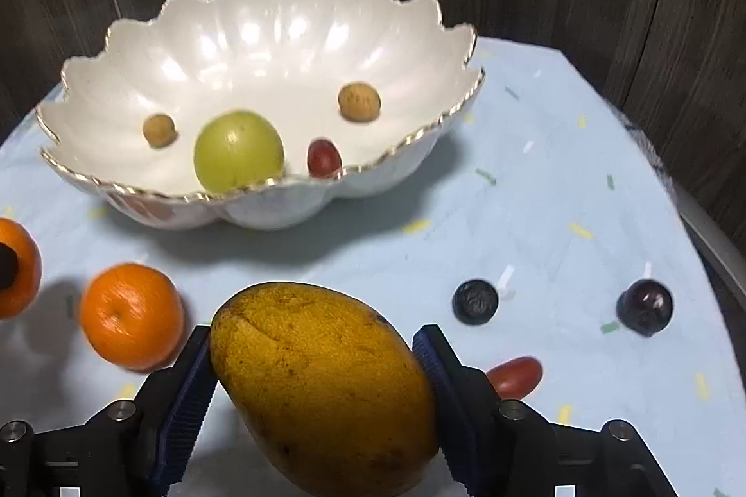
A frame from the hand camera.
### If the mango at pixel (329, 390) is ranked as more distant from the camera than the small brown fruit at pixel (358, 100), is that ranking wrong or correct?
wrong

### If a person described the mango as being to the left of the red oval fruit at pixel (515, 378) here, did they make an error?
no

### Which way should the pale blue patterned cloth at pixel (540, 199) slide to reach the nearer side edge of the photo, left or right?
right

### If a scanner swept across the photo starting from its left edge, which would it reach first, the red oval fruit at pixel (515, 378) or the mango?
the mango

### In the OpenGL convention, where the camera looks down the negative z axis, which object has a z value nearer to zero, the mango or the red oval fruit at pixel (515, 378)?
the mango

